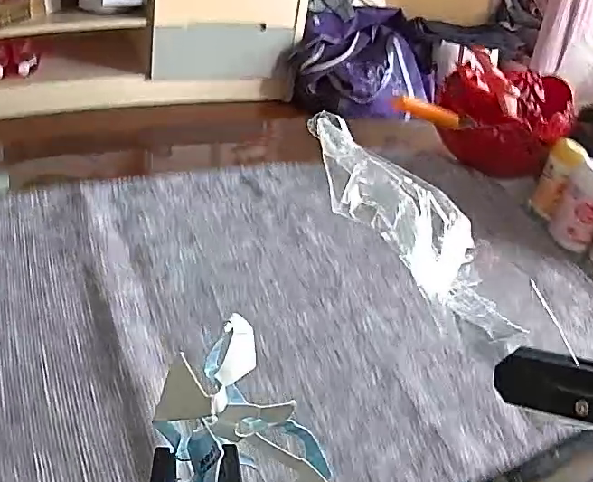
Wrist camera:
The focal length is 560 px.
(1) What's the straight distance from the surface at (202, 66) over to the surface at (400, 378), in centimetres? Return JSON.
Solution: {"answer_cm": 143}
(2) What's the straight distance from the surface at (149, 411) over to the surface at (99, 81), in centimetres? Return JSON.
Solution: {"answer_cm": 142}
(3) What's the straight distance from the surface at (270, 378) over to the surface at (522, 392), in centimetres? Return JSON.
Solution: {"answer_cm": 22}
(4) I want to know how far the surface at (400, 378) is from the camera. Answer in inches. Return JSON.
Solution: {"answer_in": 16}
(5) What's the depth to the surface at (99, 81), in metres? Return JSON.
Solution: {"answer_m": 1.53}
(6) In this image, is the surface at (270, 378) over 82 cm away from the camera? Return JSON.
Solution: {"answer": false}
